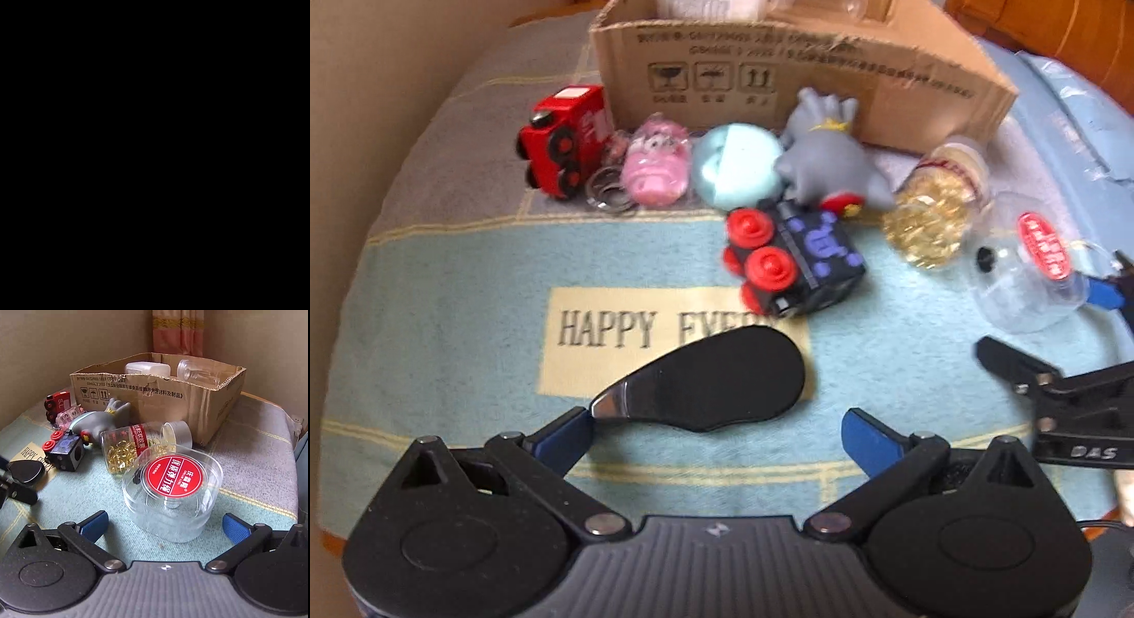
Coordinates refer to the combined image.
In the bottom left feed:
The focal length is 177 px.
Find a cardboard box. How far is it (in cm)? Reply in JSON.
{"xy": [158, 395], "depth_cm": 19.4}
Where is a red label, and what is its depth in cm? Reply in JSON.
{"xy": [172, 485], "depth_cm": 12.7}
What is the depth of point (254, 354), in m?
0.728
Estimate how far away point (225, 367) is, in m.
0.329
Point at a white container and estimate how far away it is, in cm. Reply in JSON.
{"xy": [148, 368], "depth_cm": 30.5}
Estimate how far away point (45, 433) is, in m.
0.247
